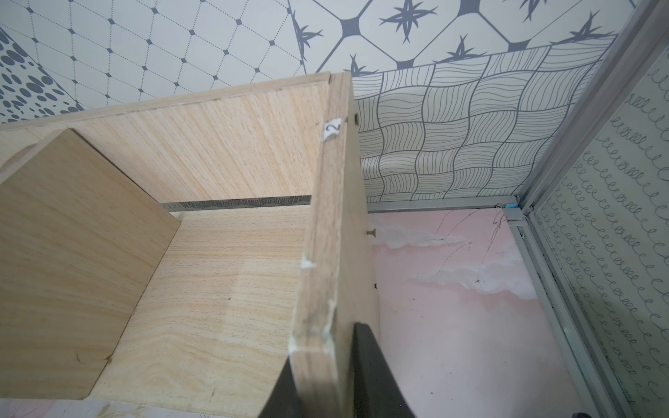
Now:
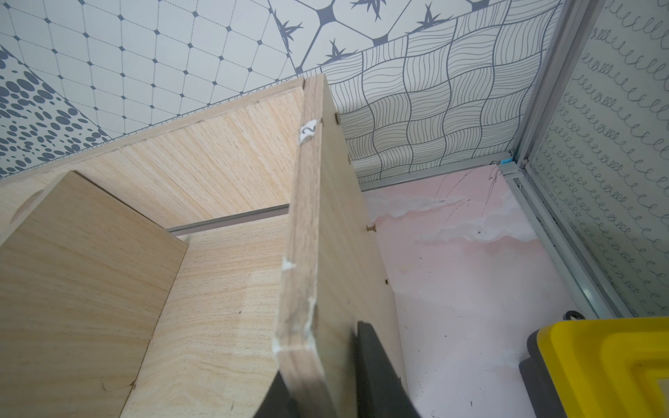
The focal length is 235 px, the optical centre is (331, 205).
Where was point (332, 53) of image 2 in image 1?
[350, 68]
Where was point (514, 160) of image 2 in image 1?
[520, 206]
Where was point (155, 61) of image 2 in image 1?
[149, 42]
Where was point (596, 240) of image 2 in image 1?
[595, 308]
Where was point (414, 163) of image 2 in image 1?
[417, 192]
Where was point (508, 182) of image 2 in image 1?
[511, 229]
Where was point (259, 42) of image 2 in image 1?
[272, 42]
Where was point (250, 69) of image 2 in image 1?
[257, 69]
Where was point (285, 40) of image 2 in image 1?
[301, 46]
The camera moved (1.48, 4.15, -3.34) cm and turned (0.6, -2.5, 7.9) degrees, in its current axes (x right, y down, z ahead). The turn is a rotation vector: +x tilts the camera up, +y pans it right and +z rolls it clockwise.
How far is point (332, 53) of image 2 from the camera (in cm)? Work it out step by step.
Match in image 1: (350, 68)
Lens distortion: small, but non-square pixels can throw off triangulation
Depth by eye ≈ 36.1 cm
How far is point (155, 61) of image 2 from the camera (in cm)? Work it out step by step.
Match in image 1: (149, 42)
Lens distortion: small, but non-square pixels can throw off triangulation
Depth by eye ≈ 37.0 cm
